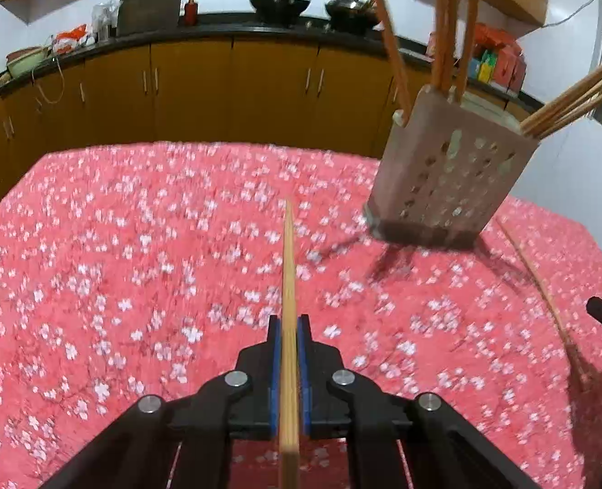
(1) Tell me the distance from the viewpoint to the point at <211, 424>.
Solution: 5.8cm
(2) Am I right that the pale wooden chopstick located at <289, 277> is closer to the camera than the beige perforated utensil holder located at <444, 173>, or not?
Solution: yes
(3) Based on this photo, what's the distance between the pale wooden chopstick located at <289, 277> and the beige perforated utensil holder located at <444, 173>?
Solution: 15.6cm
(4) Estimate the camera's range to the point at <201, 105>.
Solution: 113.6cm
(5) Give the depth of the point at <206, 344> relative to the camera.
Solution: 15.9cm
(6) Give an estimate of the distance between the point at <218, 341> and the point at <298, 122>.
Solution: 129.0cm
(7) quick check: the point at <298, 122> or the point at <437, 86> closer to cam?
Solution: the point at <437, 86>
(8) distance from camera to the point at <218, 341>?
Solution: 16.2cm
